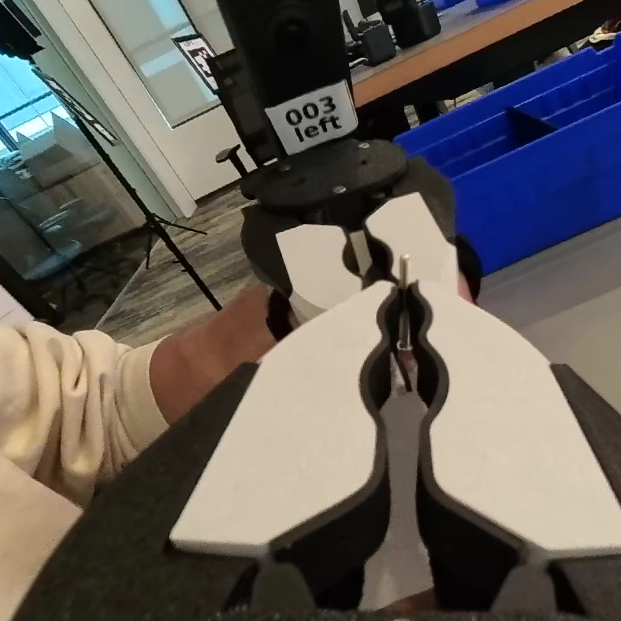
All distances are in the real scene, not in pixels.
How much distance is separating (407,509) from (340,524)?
22.6 cm

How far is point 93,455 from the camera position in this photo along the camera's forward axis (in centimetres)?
40.7

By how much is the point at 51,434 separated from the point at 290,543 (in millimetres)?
389

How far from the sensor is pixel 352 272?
0.185 meters

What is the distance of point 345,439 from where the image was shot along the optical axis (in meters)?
0.078

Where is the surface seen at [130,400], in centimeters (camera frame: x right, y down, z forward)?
(-13.4, 7.2, 41.3)

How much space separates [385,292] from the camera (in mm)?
117

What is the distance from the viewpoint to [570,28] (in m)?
0.693

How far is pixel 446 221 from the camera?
18.0 cm

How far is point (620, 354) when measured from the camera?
27.1 centimetres

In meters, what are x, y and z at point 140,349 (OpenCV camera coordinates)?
(-0.133, 0.033, 0.436)

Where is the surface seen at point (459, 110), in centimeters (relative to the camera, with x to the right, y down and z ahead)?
(17.5, -22.9, 52.8)

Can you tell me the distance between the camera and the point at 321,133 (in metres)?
0.242

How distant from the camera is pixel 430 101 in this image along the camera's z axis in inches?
29.71
